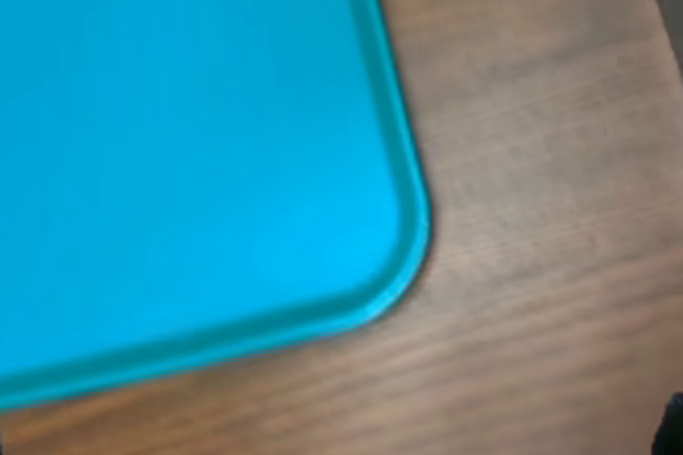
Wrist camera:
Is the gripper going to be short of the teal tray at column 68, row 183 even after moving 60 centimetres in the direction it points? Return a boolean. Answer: False
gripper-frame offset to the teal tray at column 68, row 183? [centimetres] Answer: 13.4 centimetres to the left, 7.9 centimetres down and 24.9 centimetres forward.
